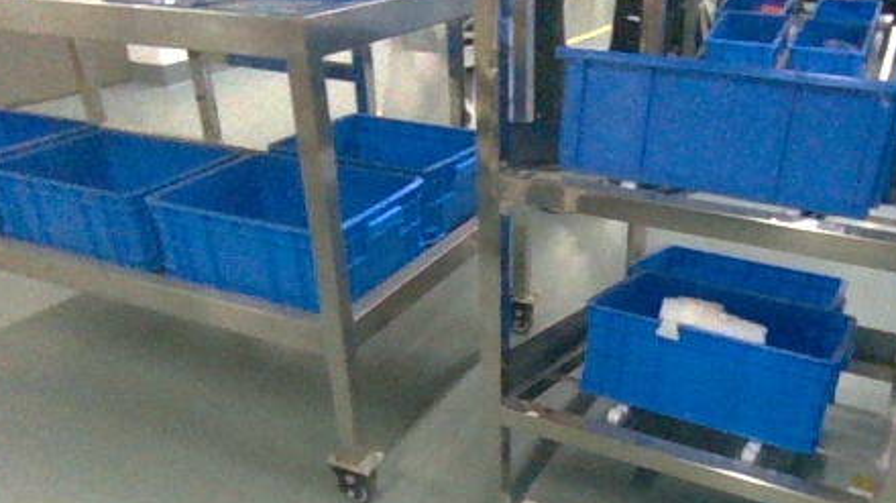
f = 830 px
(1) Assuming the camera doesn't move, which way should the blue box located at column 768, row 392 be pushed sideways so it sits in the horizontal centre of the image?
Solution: Left
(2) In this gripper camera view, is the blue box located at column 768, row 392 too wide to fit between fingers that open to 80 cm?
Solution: No
